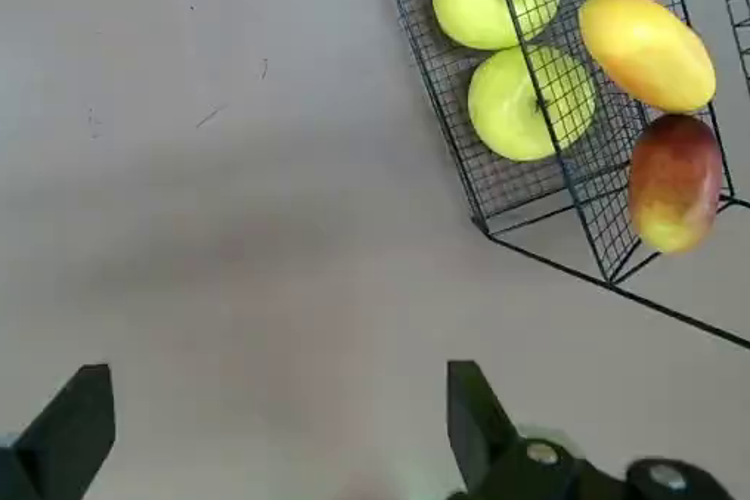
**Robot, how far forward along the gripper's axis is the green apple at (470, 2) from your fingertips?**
35.5 cm

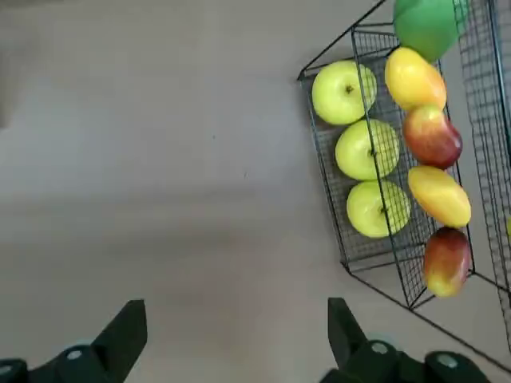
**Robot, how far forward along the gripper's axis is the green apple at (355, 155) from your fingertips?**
39.0 cm

